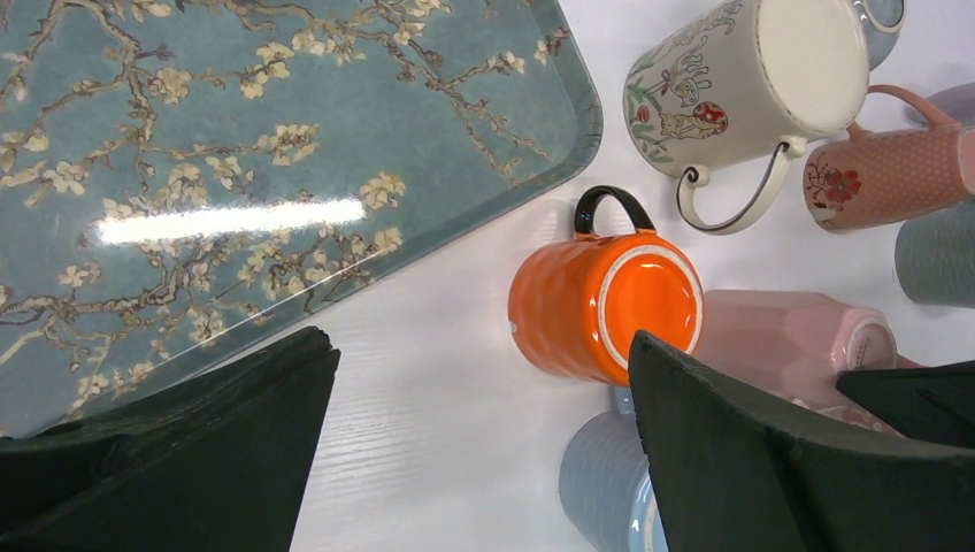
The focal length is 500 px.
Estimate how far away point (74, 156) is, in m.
0.23
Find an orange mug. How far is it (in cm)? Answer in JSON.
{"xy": [600, 288], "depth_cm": 24.9}
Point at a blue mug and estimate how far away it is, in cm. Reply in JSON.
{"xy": [604, 474], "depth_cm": 29.0}
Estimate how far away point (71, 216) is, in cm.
22.8
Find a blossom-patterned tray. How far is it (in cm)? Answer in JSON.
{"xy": [259, 144], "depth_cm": 26.0}
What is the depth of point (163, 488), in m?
0.07
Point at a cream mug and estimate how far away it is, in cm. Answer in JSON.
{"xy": [746, 89], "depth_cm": 27.5}
